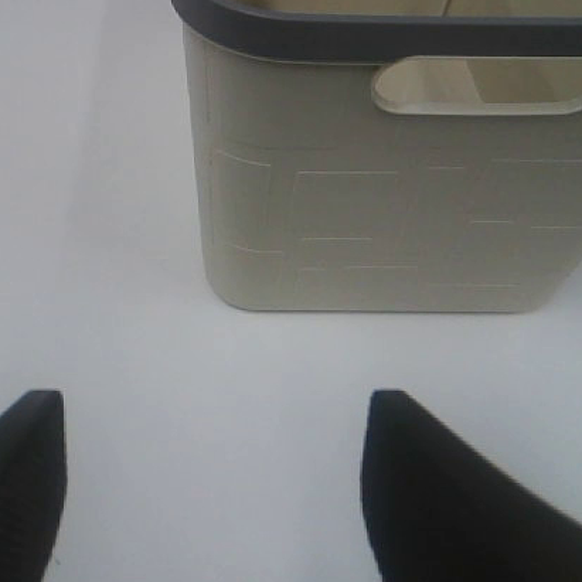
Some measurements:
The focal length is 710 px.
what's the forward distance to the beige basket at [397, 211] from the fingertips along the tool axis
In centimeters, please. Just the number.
18.2

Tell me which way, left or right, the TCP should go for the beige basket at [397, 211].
right

